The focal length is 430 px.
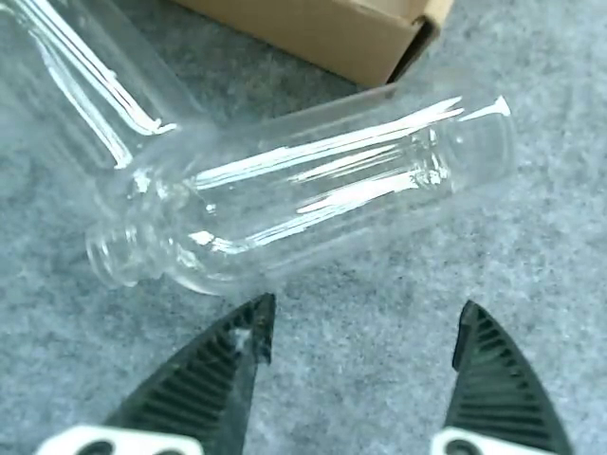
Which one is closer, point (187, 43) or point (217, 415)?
point (217, 415)

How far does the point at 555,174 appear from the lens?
0.487ft

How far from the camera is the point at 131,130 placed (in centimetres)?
13.5

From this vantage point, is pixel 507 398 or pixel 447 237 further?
pixel 447 237

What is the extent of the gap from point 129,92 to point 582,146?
0.155m

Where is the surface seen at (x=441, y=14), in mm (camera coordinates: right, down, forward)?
(31, -51, 103)

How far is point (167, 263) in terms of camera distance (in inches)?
5.17

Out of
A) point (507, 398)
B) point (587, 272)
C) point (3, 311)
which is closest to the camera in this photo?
point (507, 398)

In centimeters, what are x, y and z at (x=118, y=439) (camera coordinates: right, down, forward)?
(-3.1, 3.4, 6.9)

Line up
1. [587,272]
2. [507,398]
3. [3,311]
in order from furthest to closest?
[587,272] > [3,311] > [507,398]

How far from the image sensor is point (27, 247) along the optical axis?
0.127 meters

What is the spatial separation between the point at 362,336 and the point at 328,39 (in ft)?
0.295

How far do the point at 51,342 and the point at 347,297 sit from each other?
0.290 ft

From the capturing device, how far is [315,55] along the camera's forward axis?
0.135 m

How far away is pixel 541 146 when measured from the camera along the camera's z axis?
14.9 centimetres

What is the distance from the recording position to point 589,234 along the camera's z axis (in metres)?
0.147

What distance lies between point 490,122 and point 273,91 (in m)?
0.075

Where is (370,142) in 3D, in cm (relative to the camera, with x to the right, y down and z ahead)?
(1.9, -2.9, 14.3)

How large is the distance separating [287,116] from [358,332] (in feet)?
0.242

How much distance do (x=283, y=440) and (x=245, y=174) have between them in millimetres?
82

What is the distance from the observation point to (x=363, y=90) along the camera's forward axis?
0.144 m

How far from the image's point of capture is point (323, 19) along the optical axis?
115 mm
